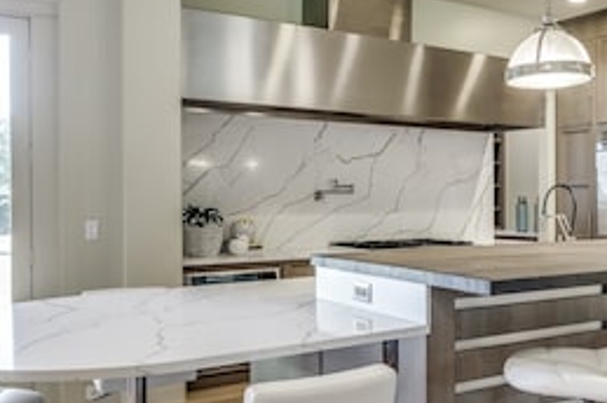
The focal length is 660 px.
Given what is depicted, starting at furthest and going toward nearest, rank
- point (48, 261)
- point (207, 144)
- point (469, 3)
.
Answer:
point (469, 3), point (207, 144), point (48, 261)

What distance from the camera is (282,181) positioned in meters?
5.09

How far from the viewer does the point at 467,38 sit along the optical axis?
20.3 feet

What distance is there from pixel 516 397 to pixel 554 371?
39 cm

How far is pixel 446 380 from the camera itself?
1995 millimetres

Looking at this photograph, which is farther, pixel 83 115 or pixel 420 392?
pixel 83 115

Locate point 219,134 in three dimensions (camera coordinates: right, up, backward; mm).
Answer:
(-600, 483, -4815)

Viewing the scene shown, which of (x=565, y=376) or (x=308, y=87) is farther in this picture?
(x=308, y=87)

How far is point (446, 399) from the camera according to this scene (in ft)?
6.55

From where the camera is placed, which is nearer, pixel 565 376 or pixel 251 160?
pixel 565 376

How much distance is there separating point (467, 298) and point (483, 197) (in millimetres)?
4307

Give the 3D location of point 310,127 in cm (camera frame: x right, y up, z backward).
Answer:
(7, 58, -521)

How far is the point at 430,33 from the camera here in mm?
5984

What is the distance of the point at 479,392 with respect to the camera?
2.08 m

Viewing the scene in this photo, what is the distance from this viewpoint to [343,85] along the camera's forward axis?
4730mm

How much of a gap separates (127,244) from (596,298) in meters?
2.61

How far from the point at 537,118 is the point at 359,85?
74.9 inches

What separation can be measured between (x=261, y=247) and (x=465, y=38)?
2890 mm

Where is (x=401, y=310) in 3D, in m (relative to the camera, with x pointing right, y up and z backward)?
(0.32, -0.34, -2.07)

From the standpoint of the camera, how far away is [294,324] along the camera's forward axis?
202cm

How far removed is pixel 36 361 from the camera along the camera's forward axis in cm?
165

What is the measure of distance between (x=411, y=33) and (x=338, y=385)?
4.59 m

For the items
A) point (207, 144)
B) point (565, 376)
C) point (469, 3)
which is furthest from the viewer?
point (469, 3)
